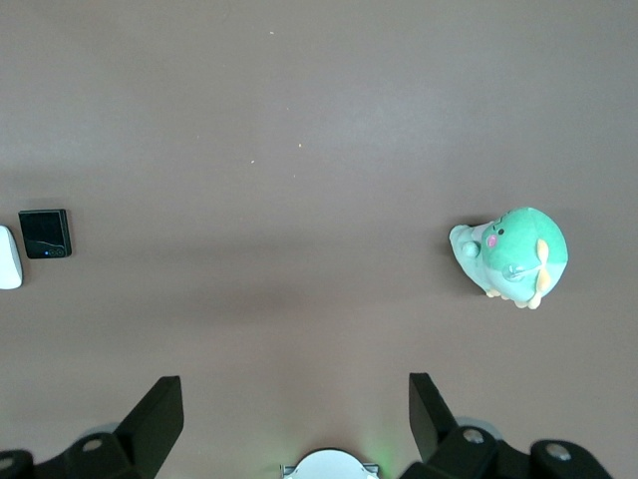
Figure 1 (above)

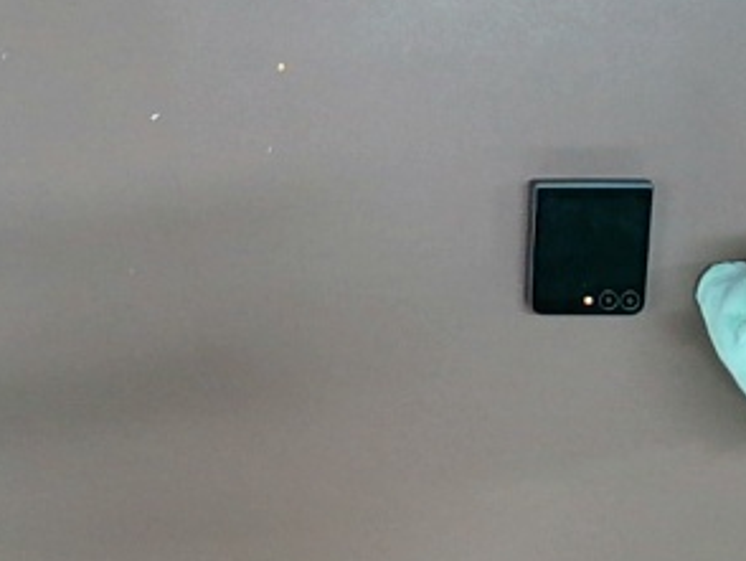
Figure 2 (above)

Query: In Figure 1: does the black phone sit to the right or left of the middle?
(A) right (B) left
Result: B
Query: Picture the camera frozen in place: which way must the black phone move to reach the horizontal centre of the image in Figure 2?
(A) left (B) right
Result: A
